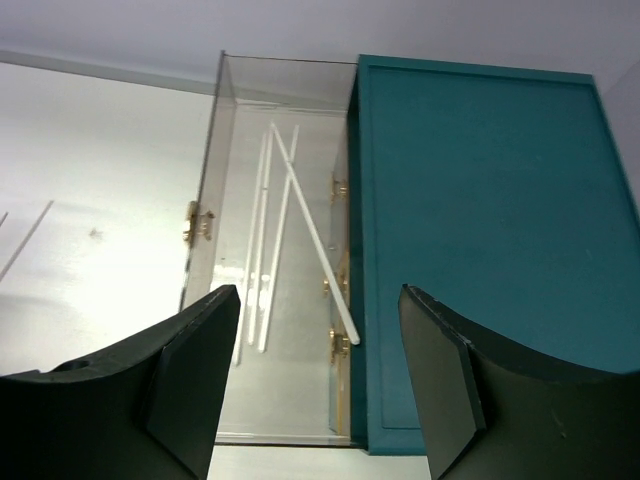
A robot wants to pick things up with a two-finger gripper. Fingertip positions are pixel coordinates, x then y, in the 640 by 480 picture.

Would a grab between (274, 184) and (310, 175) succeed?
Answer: No

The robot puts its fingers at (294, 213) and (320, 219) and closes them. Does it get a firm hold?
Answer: Yes

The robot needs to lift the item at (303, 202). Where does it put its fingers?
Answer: [[296, 221], [318, 215]]

